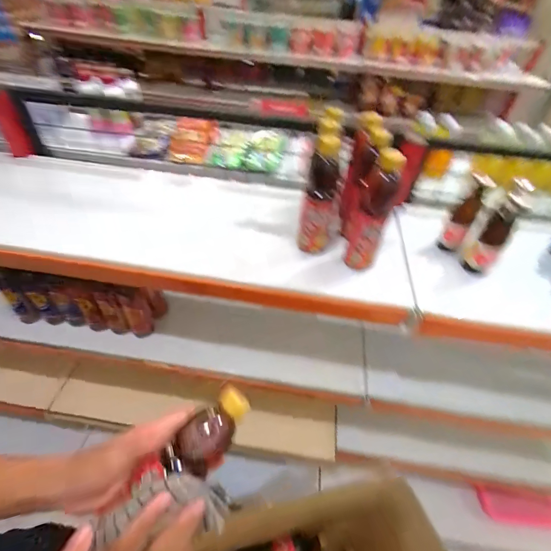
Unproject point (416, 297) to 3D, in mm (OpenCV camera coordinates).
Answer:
(225, 34, 514)

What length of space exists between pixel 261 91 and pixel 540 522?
7.842 feet

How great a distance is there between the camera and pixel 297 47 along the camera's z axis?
5.043 feet

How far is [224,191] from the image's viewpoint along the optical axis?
0.71 m

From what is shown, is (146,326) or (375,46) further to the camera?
(375,46)

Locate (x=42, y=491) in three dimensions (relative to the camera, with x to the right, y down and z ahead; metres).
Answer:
(-0.217, 0.201, 0.301)

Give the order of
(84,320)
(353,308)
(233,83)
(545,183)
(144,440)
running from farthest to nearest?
(233,83)
(84,320)
(545,183)
(353,308)
(144,440)

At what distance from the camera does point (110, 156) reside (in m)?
0.77

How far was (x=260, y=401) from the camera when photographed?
33.49 inches

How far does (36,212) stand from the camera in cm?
71.1

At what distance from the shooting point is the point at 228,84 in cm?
203.4

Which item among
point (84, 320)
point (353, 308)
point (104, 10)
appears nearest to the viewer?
point (353, 308)

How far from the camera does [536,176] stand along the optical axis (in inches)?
25.77

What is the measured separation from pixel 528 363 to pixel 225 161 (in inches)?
44.57

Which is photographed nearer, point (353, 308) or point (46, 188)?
point (353, 308)

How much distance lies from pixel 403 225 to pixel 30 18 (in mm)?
2317

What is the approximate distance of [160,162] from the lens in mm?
770

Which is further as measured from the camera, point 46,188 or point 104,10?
point 104,10

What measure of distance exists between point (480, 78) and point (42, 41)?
8.073 ft

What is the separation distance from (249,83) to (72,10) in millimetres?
942

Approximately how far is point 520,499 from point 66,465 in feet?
4.52

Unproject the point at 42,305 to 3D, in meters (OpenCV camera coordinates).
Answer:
(-0.525, 0.069, 0.725)

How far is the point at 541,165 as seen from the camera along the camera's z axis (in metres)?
0.64
